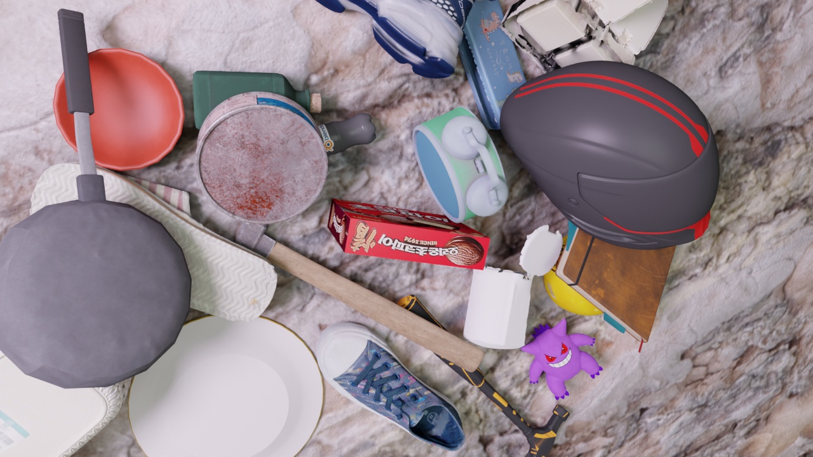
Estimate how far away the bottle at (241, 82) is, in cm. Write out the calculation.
Opposite edges: (193, 99), (319, 99)
True size across the line of sight: about 13.6 cm
Size in the image = 319 - 193 = 126 px
Focal length: about 580 px
Distance = focal length * true size / size in the image = 580 * 13.6 / 126 = 62.6 cm
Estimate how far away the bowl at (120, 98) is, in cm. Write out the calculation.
Opposite edges: (53, 108), (184, 108)
True size across the line of sight: about 13.6 cm
Size in the image = 184 - 53 = 131 px
Distance = focal length * true size / size in the image = 580 * 13.6 / 131 = 60.2 cm
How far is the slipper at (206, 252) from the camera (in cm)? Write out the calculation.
Opposite edges: (43, 172), (267, 304)
True size across the line of sight: about 28.4 cm
Size in the image = sqrt((267 - 43)^2 + (304 - 172)^2) = 260 px
Distance = focal length * true size / size in the image = 580 * 28.4 / 260 = 63.4 cm
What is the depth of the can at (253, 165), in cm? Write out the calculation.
Opposite edges: (196, 157), (327, 157)
True size across the line of sight: about 13.5 cm
Size in the image = 327 - 196 = 131 px
Distance = focal length * true size / size in the image = 580 * 13.5 / 131 = 59.8 cm
